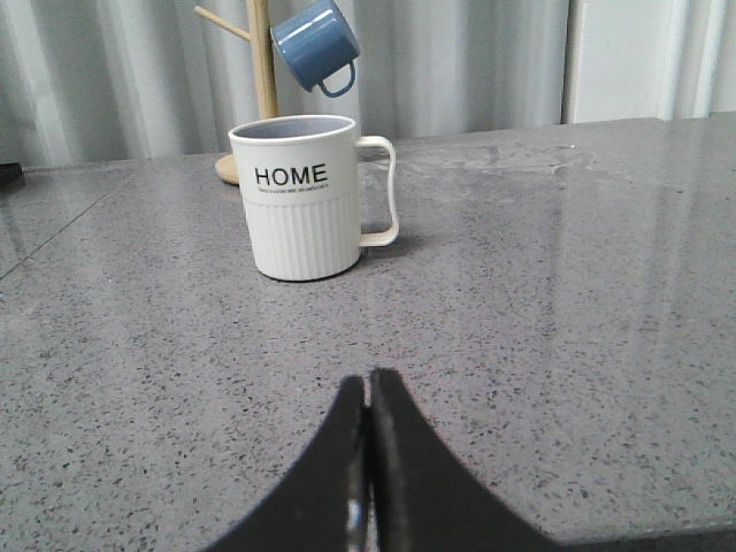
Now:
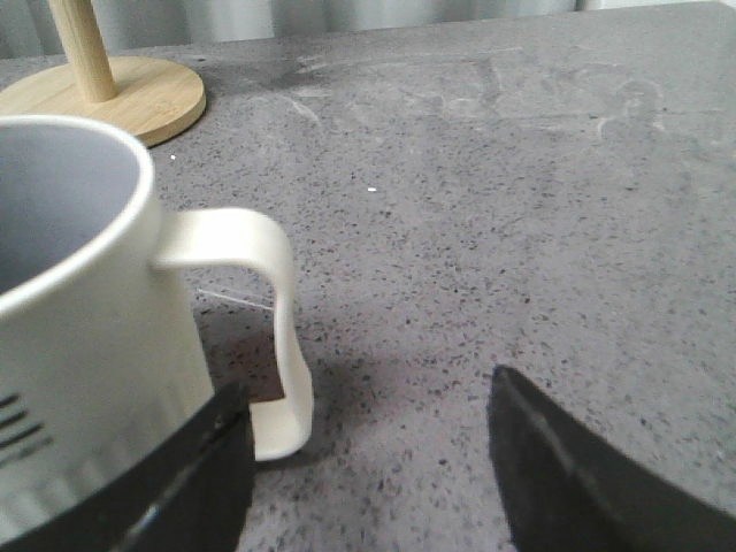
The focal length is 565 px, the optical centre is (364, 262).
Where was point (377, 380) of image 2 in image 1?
[425, 240]
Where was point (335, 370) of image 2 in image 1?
[405, 238]
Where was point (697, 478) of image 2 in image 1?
[559, 256]
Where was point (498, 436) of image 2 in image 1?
on the gripper
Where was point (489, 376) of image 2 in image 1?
[475, 238]
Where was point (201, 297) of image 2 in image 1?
hidden
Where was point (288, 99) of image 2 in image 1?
[375, 164]
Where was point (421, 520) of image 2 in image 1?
[442, 266]
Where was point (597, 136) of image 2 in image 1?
[551, 172]
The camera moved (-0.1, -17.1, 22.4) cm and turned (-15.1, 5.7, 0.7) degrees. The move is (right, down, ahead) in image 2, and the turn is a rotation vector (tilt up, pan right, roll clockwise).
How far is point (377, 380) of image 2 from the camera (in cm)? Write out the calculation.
Same point in image 1: (425, 240)
Lens distortion: small
With the camera's turn undone = (425, 240) rotated by (15.1, -5.7, -0.7) degrees = (369, 86)
Shift in y = 86 - 380 = -294 px
Pixels from centre = 86 - 262 = -176 px
Depth = (focal length * move down - pixels from centre * move ahead) / shift = (565 * (-17.1) - (-176) * 22.4) / (-294) = (-9661.5 - (-3942.4)) / (-294) = -5719.1 / (-294) = 19.5 cm
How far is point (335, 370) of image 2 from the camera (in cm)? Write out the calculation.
Same point in image 1: (405, 238)
Lens distortion: small
With the camera's turn undone = (405, 238) rotated by (15.1, -5.7, -0.7) degrees = (348, 83)
Shift in y = 83 - 370 = -287 px
Pixels from centre = 83 - 262 = -179 px
Depth = (focal length * move down - pixels from centre * move ahead) / shift = (565 * (-17.1) - (-179) * 22.4) / (-287) = (-9661.5 - (-4009.6)) / (-287) = -5651.9 / (-287) = 19.7 cm
